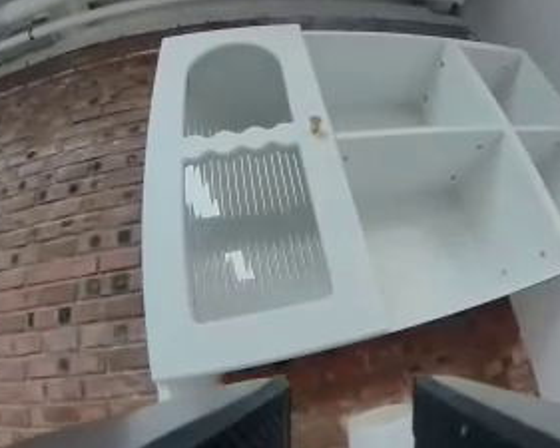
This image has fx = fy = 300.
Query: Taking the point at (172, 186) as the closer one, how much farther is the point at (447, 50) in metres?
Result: by 0.206 metres
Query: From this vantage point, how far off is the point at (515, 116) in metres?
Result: That's 0.735 metres.
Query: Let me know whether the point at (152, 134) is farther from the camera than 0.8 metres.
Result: no
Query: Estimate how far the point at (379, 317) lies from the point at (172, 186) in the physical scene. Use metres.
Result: That's roughly 0.345 metres.
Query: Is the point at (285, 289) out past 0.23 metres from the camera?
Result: yes
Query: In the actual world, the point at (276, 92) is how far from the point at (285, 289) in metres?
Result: The distance is about 0.353 metres.
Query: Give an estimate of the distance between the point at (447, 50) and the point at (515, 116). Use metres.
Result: About 0.335 metres apart.
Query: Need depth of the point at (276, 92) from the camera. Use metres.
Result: Its depth is about 0.526 metres.
